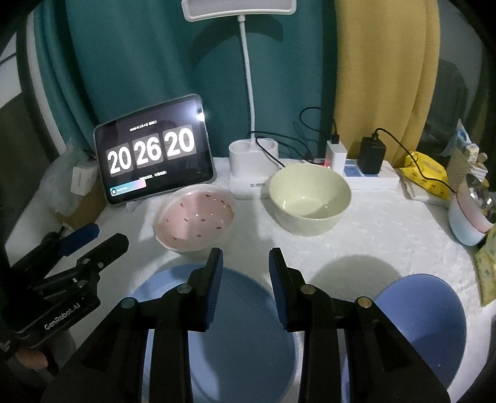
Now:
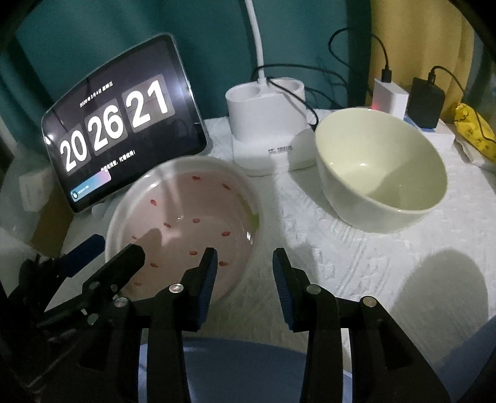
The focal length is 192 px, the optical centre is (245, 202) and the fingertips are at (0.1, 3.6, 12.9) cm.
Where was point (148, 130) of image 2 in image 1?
[177, 160]
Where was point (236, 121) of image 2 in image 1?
[233, 164]
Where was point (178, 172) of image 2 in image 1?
[197, 191]
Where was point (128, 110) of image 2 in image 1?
[165, 143]
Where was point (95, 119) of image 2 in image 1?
[140, 143]
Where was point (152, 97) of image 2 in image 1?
[183, 138]
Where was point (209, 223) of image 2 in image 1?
[210, 221]
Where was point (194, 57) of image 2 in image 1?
[211, 112]
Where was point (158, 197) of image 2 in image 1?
[185, 203]
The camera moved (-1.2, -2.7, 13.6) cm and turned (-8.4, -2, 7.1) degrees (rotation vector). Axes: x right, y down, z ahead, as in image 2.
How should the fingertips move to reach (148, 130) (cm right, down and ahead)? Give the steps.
Same point in image 1: (177, 160)
Lens distortion: too large to triangulate
Depth ≈ 20.1 cm
Right of the camera ≈ -11.9 cm
Down from the camera ≈ -8.8 cm
From the fingertips = (right, down, depth) - fingertips = (-11.9, -8.8, 20.1) - (0.1, 3.6, 12.9) = (-12.0, -12.4, 7.2) cm
Between the fingers? no
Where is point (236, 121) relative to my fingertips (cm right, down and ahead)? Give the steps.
Same point in image 1: (233, 164)
Lens distortion: too large to triangulate
Depth ≈ 20.6 cm
Right of the camera ≈ -1.0 cm
Down from the camera ≈ -9.3 cm
From the fingertips = (right, down, depth) - fingertips = (-1.0, -9.3, 20.6) - (0.1, 3.6, 12.9) = (-1.1, -12.9, 7.7) cm
Between the fingers? no
